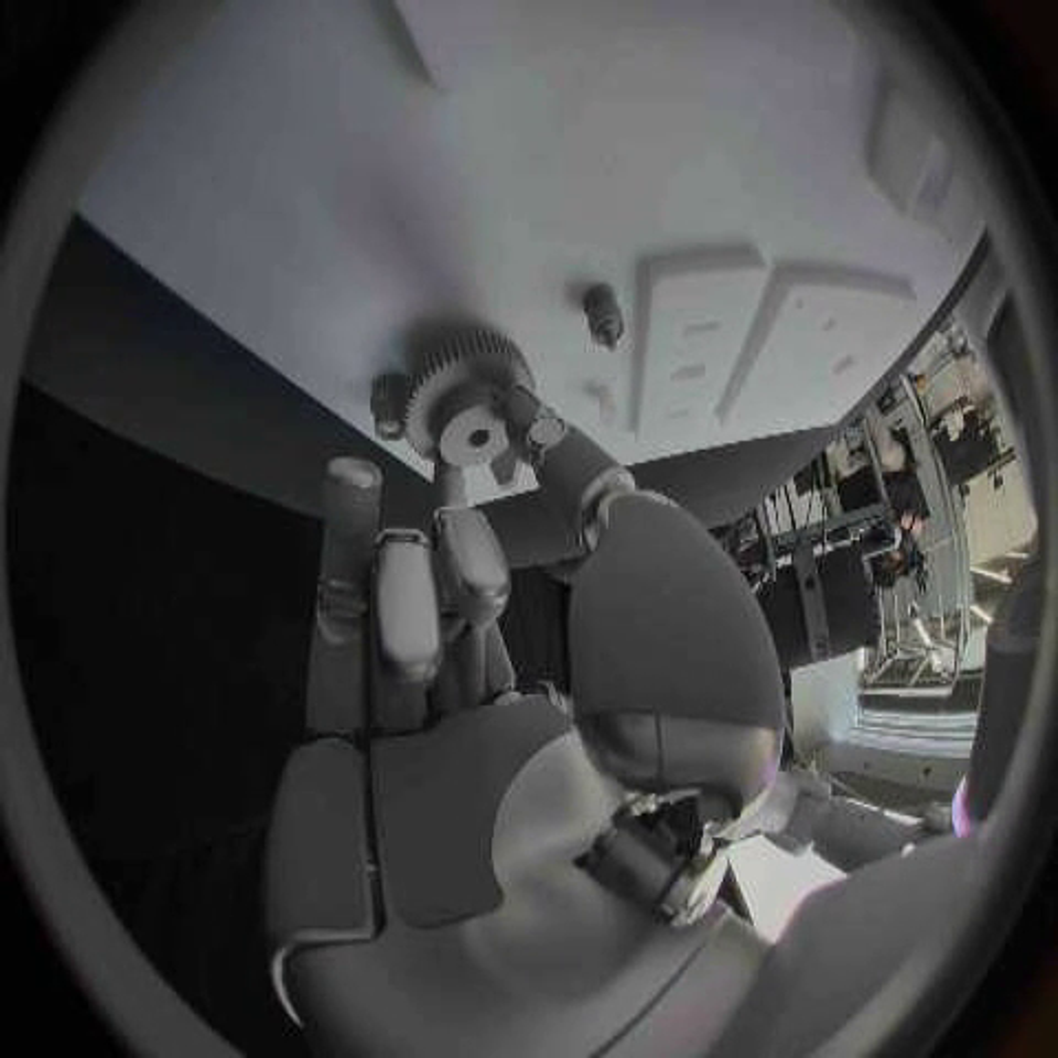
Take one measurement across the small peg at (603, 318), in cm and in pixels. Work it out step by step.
Physical size ≈ 2.3 cm
Edges: (593, 286), (614, 349)
Apparent size = √((614 − 593)² + (349 − 286)²) = 66 px
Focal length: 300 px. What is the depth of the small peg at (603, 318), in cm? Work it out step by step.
Depth = focal length × physical size ÷ apparent size = 300 × 2.3 ÷ 66 = 10.5 cm
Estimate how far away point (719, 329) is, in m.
0.108
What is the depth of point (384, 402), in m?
0.124
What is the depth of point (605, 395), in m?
0.157
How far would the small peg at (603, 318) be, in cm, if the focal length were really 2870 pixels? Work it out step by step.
Depth = focal length × physical size ÷ apparent size = 2870 × 2.3 ÷ 66 = 100.0 cm
